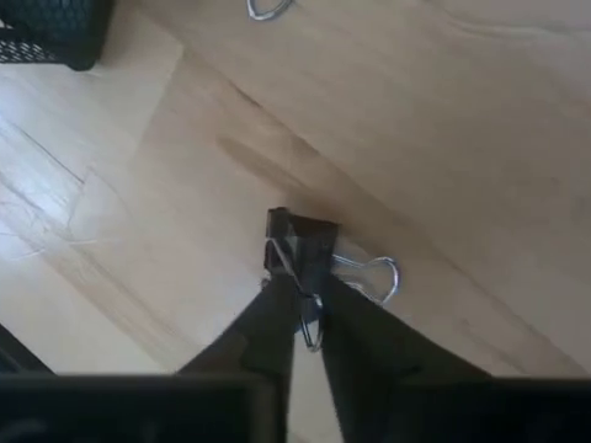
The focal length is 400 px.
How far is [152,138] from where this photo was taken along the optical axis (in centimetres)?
12.9

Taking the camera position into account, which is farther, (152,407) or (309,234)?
(309,234)

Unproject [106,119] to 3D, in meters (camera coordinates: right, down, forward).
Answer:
(-0.064, -0.035, 0.132)

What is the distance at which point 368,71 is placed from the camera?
0.329 ft

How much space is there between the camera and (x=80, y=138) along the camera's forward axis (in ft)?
0.454

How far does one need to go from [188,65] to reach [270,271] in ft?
0.216

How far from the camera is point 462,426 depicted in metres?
0.043

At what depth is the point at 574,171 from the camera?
94mm

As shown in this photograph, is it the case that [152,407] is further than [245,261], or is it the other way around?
[245,261]

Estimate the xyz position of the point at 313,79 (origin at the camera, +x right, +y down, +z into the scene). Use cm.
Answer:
(0.5, -3.7, 10.5)

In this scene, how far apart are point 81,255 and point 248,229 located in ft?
0.266

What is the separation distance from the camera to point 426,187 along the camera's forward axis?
0.106 m

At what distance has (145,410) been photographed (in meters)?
0.033

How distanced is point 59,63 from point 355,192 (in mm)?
100

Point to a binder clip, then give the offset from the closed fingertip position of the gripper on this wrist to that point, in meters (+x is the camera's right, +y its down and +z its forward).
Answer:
[301, 246], offset (-0.003, -0.011, 0.003)

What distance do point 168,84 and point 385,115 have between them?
2.58 inches

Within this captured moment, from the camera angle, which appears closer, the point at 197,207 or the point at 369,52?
the point at 369,52

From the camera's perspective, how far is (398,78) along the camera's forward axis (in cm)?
9.9
